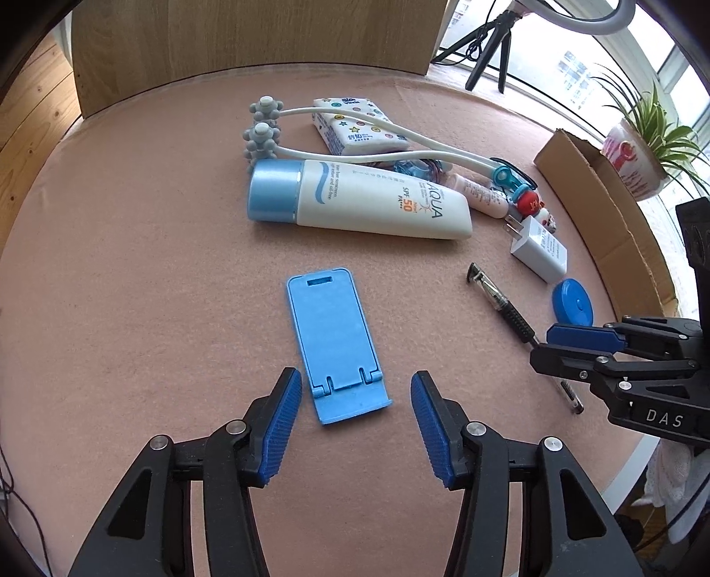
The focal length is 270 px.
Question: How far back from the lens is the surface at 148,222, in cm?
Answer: 14 cm

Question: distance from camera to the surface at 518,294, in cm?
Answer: 18 cm

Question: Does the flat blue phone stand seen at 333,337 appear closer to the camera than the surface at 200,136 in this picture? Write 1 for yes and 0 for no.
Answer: 1

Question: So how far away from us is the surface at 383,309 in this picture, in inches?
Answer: 6 in

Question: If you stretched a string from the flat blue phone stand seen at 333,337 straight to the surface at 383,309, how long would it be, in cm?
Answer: 3 cm

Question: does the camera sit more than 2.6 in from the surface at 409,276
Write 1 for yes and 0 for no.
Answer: 1

